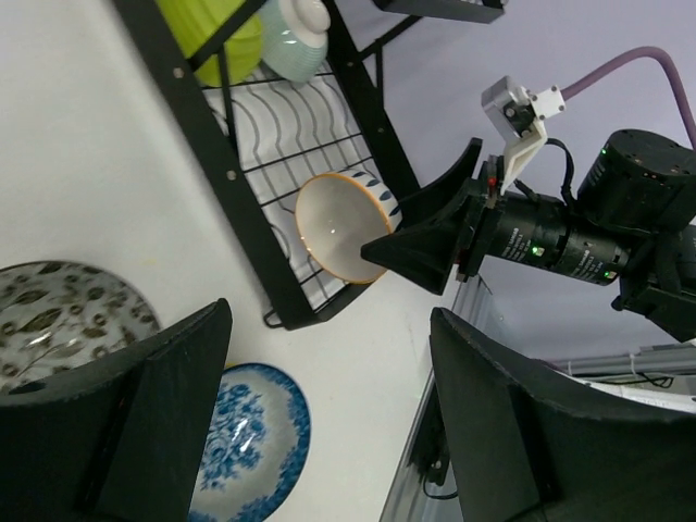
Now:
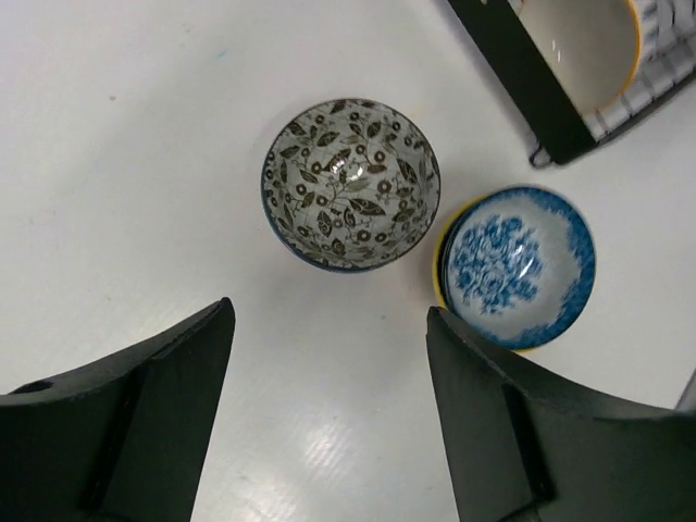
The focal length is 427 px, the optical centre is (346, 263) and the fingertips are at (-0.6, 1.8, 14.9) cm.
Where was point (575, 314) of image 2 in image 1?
[292, 483]
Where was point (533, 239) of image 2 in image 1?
[259, 405]
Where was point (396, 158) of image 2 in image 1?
[119, 325]
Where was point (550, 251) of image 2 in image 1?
[274, 417]
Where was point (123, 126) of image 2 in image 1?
out of view
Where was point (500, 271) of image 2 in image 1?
[225, 438]
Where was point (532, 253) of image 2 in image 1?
[257, 419]
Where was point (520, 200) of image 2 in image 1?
[248, 373]
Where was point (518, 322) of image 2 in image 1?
[238, 496]
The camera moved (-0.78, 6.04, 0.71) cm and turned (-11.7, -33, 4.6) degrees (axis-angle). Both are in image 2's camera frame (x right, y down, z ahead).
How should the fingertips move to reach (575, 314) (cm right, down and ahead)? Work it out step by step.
Match in image 1: (292, 483)
Lens distortion: small
Corrected for the turn = (292, 483) rotated by (11.7, 33, -4.6) degrees = (562, 391)
Disparity in y = 391 − 314 = 77 px
Pixels from centre = 391 − 263 = 128 px
Depth = (focal length × move down − pixels from centre × move ahead) / disparity = (427 × 6.04 − 128 × 0.71) / 77 = (2579.08 − 90.88) / 77 = 2488.2 / 77 = 32.3 cm
Right of the camera ≈ 17.5 cm
Down from the camera ≈ 3.9 cm
Offset = (right, down, depth) − fingertips = (17.5, 3.9, 32.3) − (-0.6, 1.8, 14.9) = (18.1, 2.1, 17.4) cm
Between the fingers? no
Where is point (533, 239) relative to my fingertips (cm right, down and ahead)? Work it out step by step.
Match in image 1: (259, 405)
Lens distortion: small
Corrected for the turn = (259, 405) rotated by (11.7, 33, -4.6) degrees = (522, 313)
Disparity in y = 313 − 239 = 74 px
Pixels from centre = 313 − 263 = 50 px
Depth = (focal length × move down − pixels from centre × move ahead) / disparity = (427 × 6.04 − 50 × 0.71) / 74 = (2579.08 − 35.5) / 74 = 2543.58 / 74 = 34.4 cm
Right of the camera = (x − centre x) × depth / focal length = (533 − 346) × 34.4 / 427 = 15.1 cm
Down from the camera = (y − centre y) × depth / focal length = (239 − 263) × 34.4 / 427 = -1.9 cm
Offset = (right, down, depth) − fingertips = (15.1, -1.9, 34.4) − (-0.6, 1.8, 14.9) = (15.7, -3.7, 19.5) cm
Between the fingers? no
